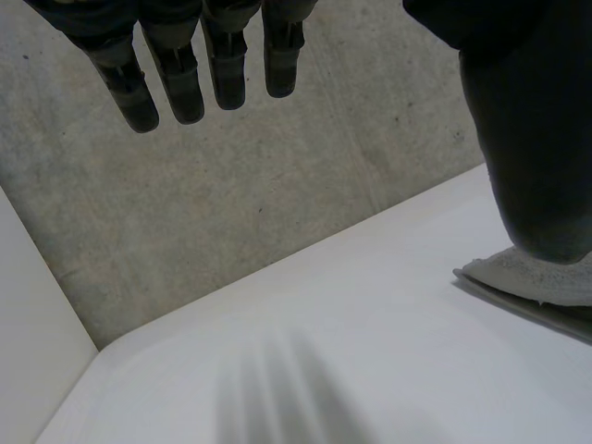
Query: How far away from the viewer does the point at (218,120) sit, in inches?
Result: Approx. 24.7 in.
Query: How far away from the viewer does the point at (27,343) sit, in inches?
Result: Approx. 18.1 in.
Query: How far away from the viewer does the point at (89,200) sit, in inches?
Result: Approx. 23.7 in.
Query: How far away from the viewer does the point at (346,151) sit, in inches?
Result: Approx. 26.8 in.
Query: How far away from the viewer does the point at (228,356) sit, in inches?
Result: Approx. 15.0 in.
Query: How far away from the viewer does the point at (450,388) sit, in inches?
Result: Approx. 8.9 in.
